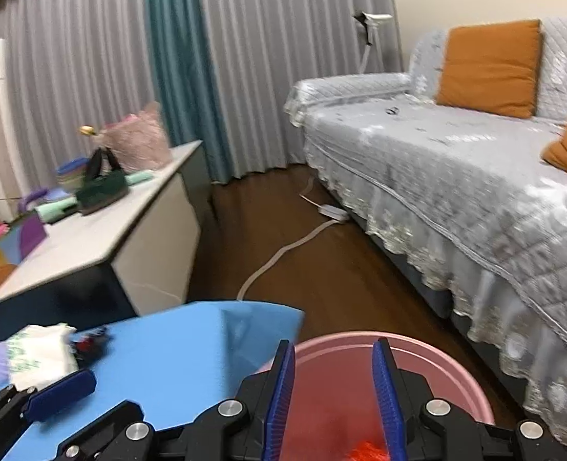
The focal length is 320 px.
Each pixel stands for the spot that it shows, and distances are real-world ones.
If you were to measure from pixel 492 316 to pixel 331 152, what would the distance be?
88.0cm

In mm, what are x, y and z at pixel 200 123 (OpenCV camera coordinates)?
(-578, -732, 2018)

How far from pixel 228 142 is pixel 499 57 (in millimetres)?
1701

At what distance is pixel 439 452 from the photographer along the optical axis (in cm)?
5.3

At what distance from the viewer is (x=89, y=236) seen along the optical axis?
1.545ft

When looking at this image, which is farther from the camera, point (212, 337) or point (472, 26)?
point (472, 26)

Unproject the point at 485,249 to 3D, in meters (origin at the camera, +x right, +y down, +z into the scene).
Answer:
(0.285, 0.020, 0.381)

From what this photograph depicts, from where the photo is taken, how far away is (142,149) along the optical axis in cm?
84.7

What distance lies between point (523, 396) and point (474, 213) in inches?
11.79

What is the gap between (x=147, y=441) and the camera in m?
0.060

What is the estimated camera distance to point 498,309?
0.376 metres

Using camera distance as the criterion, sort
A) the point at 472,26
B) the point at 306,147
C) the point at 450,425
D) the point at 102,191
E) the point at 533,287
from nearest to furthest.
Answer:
the point at 450,425 → the point at 533,287 → the point at 102,191 → the point at 472,26 → the point at 306,147

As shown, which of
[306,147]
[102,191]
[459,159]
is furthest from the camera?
[306,147]

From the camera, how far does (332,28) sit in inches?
73.89

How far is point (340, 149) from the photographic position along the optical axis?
40.27 inches

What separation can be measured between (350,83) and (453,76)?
2.092ft

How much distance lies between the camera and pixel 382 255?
97.2cm

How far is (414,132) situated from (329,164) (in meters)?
0.598

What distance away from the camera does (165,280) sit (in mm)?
580

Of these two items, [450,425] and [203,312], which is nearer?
[450,425]

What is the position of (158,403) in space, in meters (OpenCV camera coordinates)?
(-0.131, 0.163, 0.259)

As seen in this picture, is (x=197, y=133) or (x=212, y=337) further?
(x=197, y=133)

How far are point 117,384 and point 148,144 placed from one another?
29.15 inches
